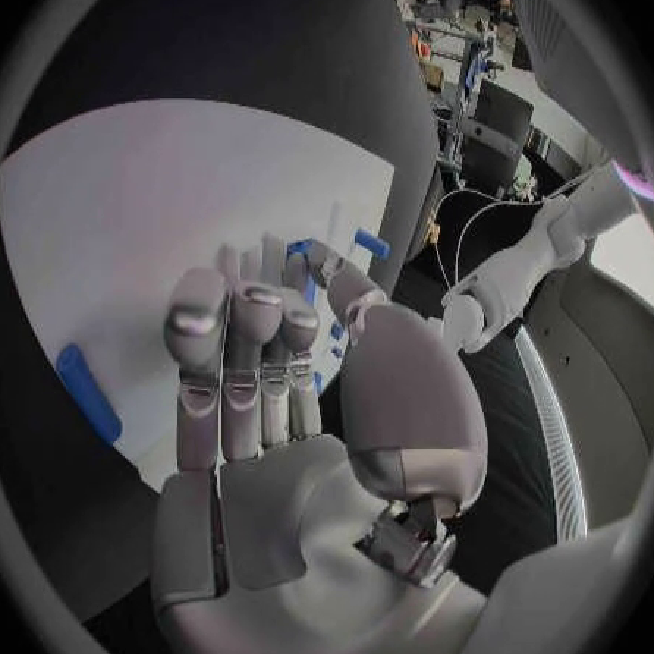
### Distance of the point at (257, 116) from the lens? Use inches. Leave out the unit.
3

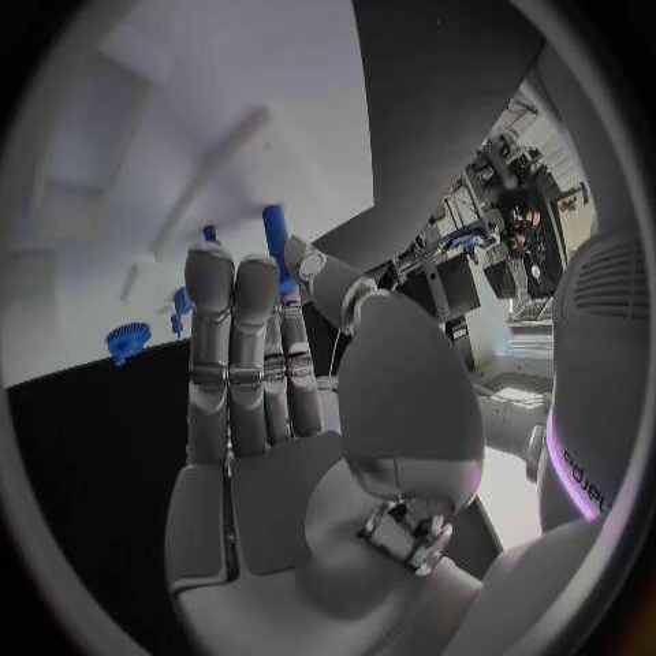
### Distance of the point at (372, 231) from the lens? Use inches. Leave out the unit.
11

